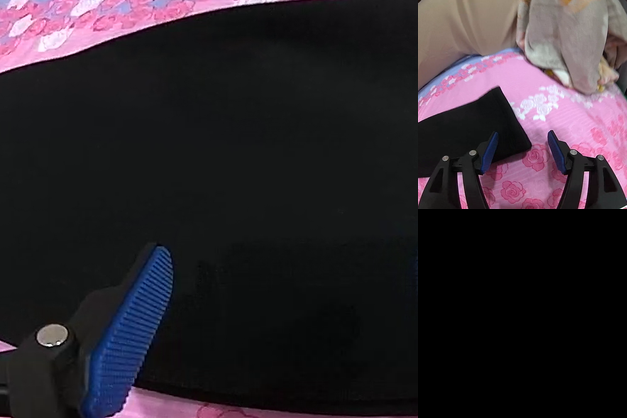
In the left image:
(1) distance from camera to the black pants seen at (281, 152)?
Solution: About 18.9 cm.
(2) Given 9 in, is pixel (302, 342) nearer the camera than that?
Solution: Yep.
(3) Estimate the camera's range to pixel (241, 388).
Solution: About 15.5 cm.
